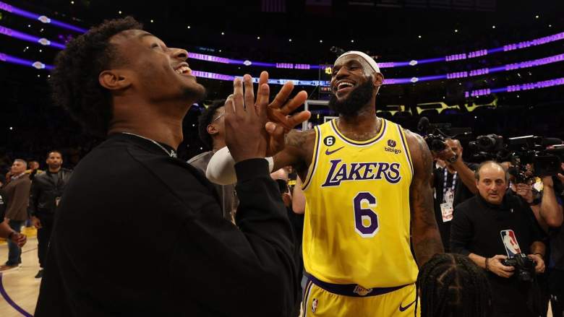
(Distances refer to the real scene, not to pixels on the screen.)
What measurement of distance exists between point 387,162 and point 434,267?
0.92 meters

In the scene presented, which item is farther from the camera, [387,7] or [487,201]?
[387,7]

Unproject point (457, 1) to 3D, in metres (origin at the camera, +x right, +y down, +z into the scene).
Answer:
(9.67, -8.66, 21.62)

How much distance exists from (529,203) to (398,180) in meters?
2.39

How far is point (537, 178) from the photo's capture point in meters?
6.71

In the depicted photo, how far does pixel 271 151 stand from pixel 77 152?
834 inches

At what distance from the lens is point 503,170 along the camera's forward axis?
3801 millimetres

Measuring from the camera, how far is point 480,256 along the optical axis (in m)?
3.54

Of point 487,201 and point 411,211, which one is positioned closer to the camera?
point 411,211

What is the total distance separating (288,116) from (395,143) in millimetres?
1506

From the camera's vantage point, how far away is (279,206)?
1114 millimetres

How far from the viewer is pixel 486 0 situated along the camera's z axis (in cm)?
2156

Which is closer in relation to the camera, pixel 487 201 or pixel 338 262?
pixel 338 262

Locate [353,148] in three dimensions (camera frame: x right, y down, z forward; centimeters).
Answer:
(46, -7, 253)

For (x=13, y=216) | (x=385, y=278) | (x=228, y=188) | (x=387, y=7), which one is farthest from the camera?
(x=387, y=7)

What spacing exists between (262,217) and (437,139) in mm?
2674

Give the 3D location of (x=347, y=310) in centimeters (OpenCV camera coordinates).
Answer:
(38, 88, 228)

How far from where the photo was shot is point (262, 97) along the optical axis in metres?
1.21

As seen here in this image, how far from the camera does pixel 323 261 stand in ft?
7.88

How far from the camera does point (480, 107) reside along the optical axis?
26.2 metres

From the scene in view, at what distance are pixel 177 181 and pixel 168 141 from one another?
1.22 feet

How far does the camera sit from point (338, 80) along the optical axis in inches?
113

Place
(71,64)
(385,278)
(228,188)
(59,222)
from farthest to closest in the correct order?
(228,188) > (385,278) > (71,64) > (59,222)
